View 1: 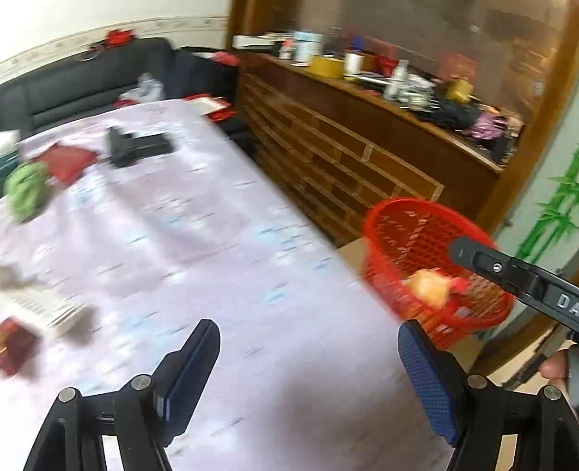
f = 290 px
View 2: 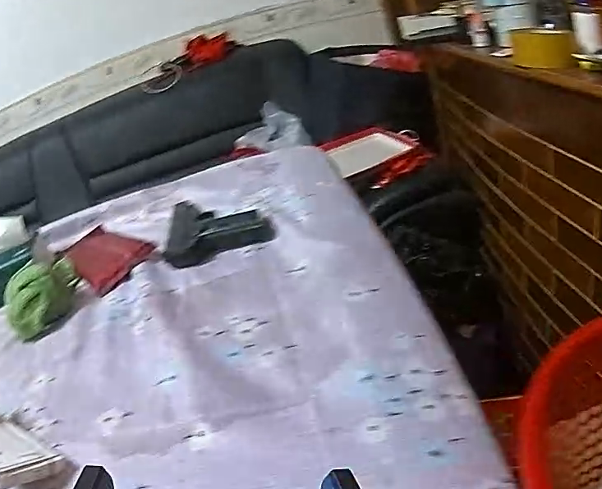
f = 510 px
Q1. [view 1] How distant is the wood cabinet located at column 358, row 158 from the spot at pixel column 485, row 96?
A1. 38.4 cm

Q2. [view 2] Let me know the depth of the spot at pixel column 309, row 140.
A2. 142.1 cm

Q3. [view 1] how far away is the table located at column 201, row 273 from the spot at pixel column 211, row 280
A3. 1.4 cm

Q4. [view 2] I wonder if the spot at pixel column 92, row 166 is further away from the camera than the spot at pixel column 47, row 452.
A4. Yes

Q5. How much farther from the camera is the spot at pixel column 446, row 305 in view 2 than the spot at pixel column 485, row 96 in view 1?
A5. 53.0 cm

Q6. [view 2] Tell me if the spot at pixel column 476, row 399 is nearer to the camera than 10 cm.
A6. No

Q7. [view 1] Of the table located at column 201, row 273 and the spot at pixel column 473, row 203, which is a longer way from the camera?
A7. The spot at pixel column 473, row 203

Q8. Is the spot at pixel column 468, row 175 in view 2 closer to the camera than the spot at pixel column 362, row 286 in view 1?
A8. No

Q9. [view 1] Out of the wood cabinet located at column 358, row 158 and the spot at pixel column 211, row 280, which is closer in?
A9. The spot at pixel column 211, row 280

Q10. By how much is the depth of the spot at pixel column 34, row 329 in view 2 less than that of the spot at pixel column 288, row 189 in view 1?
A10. 55.3 cm

